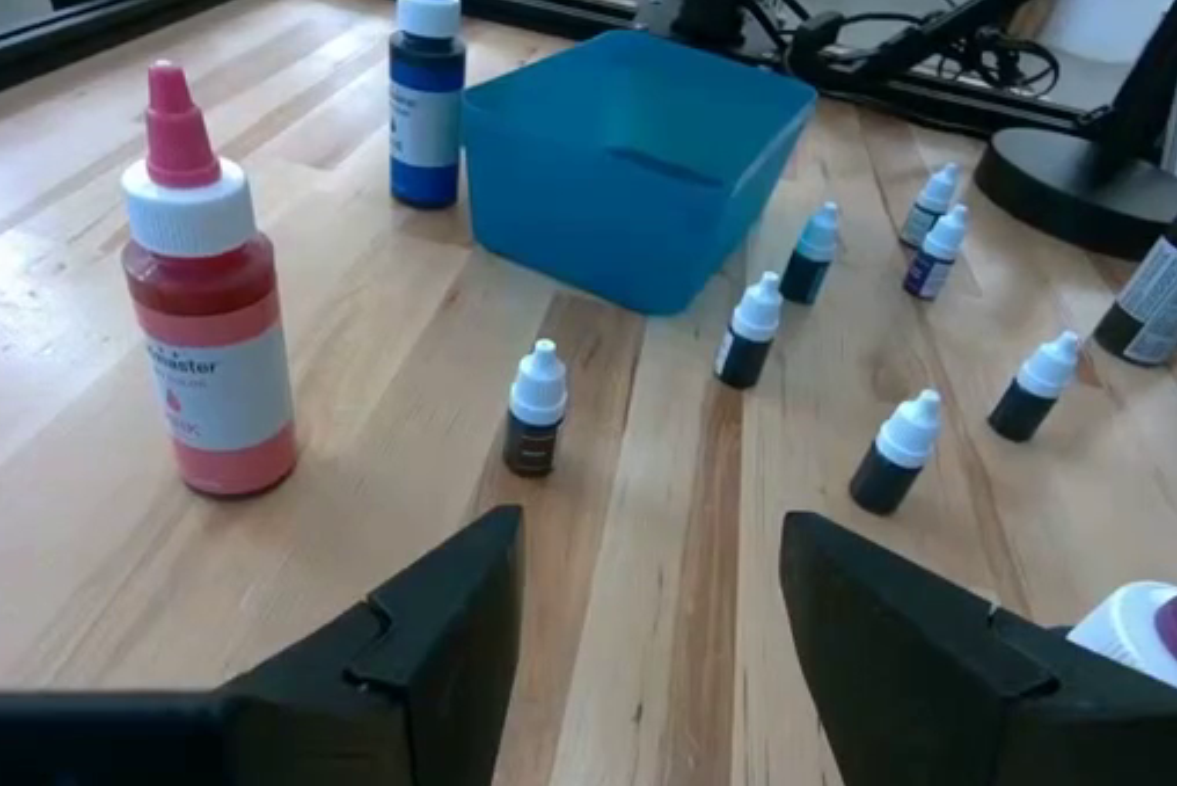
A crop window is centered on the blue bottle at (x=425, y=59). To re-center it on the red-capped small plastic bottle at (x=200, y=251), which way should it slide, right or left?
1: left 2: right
1
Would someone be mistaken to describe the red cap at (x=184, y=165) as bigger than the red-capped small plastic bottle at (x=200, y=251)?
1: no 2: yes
2
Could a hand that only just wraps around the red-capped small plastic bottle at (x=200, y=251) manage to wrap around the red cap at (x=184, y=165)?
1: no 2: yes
2
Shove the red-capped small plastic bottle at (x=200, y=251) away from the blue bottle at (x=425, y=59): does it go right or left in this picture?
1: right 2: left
2
